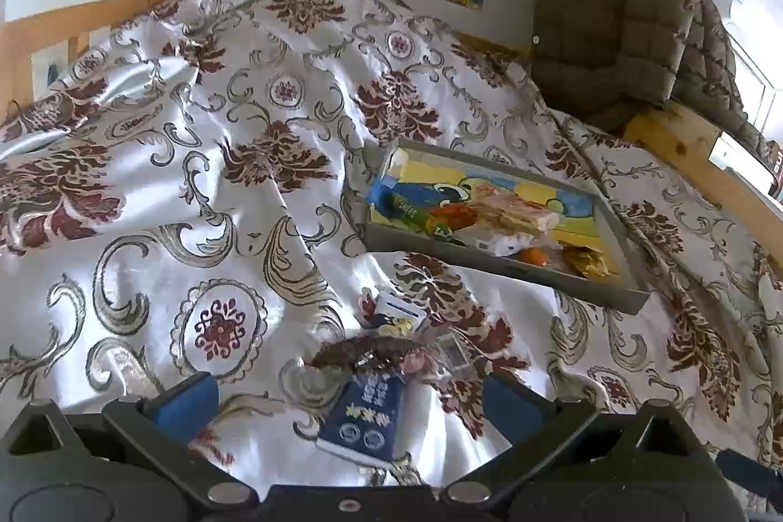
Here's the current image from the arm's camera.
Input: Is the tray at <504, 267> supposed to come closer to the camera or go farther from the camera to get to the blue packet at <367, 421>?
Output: Closer
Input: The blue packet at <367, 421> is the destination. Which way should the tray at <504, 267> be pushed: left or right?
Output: Left
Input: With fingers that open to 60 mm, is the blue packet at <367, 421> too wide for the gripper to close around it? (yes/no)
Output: No
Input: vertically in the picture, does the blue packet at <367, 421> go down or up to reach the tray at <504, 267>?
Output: Up
